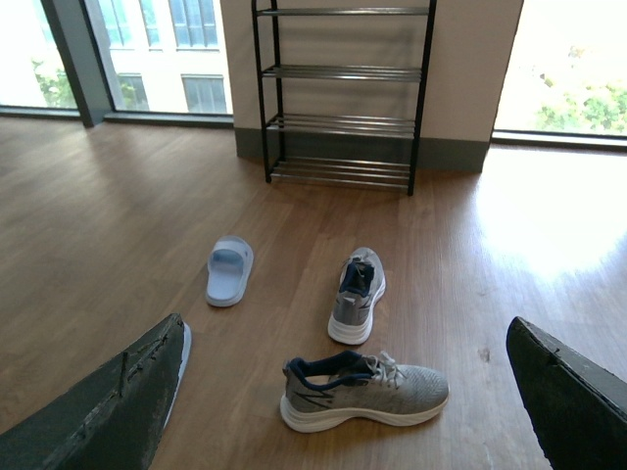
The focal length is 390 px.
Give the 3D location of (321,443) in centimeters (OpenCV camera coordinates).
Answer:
(1.2, 31.6, 60.3)

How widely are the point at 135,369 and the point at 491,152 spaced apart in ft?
5.685

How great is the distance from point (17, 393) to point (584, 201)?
1537mm

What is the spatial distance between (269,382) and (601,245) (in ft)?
3.051

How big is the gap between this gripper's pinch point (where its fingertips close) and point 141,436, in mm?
51

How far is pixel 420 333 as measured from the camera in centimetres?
77.6

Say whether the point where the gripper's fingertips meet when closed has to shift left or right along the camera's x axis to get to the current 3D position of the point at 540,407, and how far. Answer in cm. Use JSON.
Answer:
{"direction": "right", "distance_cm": 4.3}

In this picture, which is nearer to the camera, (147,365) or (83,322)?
(147,365)

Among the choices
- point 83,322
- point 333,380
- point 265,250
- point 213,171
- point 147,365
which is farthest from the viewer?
point 213,171

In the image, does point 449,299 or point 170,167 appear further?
point 170,167

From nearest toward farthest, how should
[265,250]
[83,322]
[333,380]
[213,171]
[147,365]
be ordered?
1. [147,365]
2. [333,380]
3. [83,322]
4. [265,250]
5. [213,171]

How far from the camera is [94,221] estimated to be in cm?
118.4

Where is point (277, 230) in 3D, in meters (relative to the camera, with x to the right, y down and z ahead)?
(-0.102, -0.026, 1.110)

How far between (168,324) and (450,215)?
1.173 metres

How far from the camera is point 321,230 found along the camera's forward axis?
110.7cm

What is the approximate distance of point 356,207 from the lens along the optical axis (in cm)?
122.3

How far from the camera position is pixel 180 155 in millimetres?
1633

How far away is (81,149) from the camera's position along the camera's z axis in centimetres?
173.3

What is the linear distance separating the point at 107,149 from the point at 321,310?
4.610ft

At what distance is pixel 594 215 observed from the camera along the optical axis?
3.780 ft

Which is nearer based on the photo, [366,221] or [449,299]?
[449,299]

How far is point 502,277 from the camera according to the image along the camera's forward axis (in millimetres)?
917

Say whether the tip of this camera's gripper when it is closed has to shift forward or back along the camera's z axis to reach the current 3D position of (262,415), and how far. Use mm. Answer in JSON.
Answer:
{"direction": "forward", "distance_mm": 543}

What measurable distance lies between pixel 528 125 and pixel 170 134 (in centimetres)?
168.2

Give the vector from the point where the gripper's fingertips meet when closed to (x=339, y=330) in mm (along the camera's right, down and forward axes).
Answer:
(41, 151, 646)

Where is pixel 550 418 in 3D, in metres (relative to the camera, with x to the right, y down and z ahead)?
(0.051, 0.039, 0.084)

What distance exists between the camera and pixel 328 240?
106.7cm
